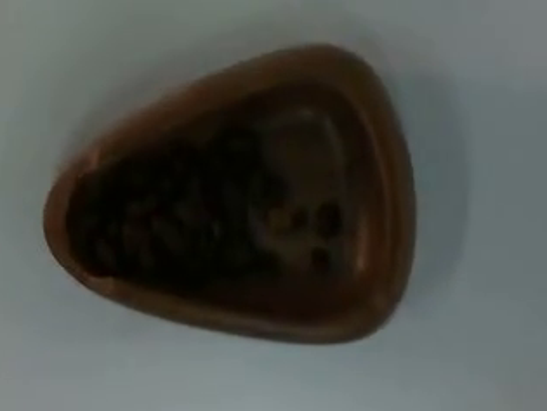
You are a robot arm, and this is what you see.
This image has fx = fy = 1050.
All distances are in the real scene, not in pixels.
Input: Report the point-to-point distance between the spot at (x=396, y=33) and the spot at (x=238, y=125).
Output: Approximately 5.0 centimeters.
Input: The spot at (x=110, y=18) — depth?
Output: About 29.6 centimeters.
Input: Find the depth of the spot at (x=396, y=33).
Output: 29.5 centimeters, roughly.
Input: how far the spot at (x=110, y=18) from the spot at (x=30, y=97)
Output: The distance is about 3.2 centimeters.
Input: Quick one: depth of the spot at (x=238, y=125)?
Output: Approximately 28.7 centimeters.
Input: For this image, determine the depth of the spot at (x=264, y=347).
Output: Roughly 29.6 centimeters.
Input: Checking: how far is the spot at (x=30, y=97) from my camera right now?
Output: The depth is 29.6 centimeters.
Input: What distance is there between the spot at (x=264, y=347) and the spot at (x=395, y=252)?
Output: My estimate is 4.8 centimeters.
